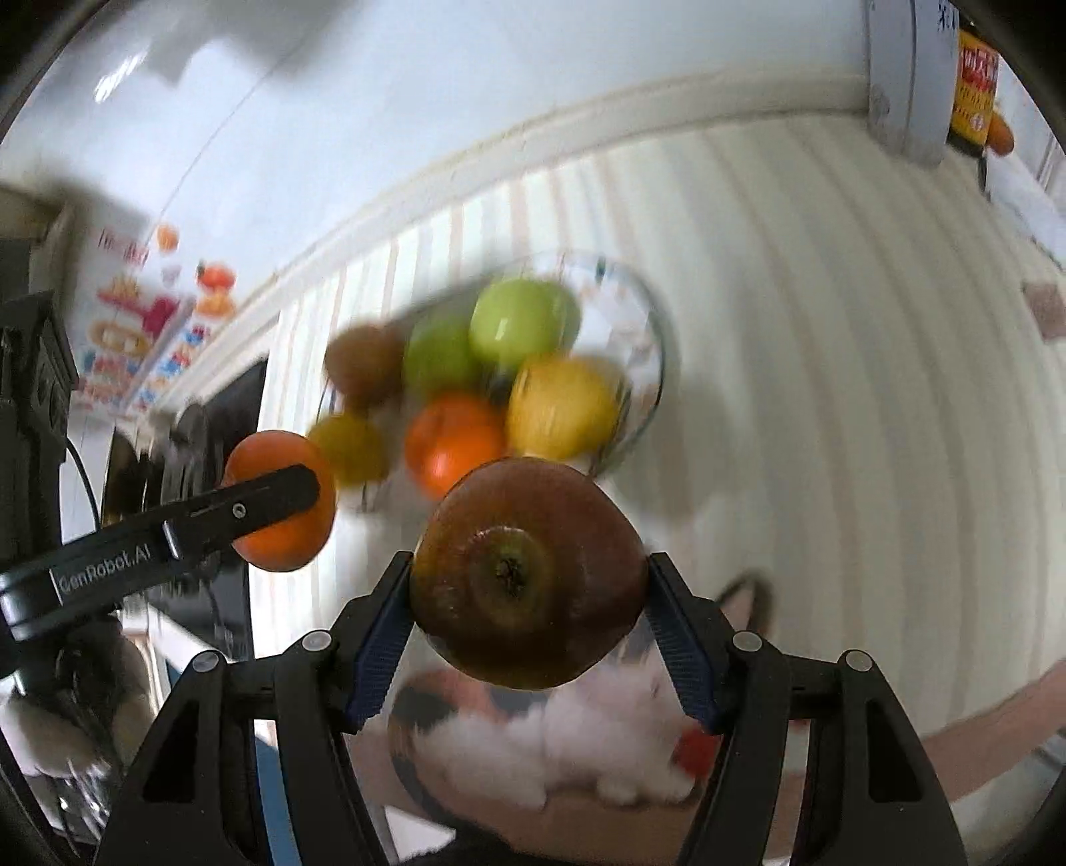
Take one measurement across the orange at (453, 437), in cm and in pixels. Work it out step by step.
Physical size ≈ 5.8 cm
Opposite edges: (408, 468), (496, 409)
Apparent size = √((496 - 408)² + (468 - 409)²) = 106 px
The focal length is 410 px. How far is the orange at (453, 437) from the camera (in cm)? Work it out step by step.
Distance from the camera = focal length × physical size / apparent size = 410 × 5.8 / 106 = 22.4 cm
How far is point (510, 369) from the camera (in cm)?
23.0
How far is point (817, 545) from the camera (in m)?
0.17
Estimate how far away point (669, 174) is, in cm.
25.2
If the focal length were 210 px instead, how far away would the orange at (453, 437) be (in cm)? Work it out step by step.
Distance from the camera = focal length × physical size / apparent size = 210 × 5.8 / 106 = 11.5 cm
